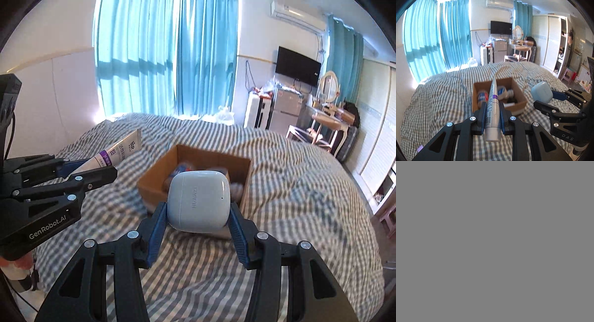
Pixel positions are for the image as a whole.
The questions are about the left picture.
Between point column 302, row 163 and the white earbud case at column 198, row 203, the one that comes first in depth is the white earbud case at column 198, row 203.
Ranking point column 203, row 290 and point column 132, row 90 by depth, the farther comes out as point column 132, row 90.
The camera sees point column 194, row 122 at a depth of 0.755 m.
Measured from the camera, the farther of point column 274, row 210 and point column 268, row 62 is point column 268, row 62.
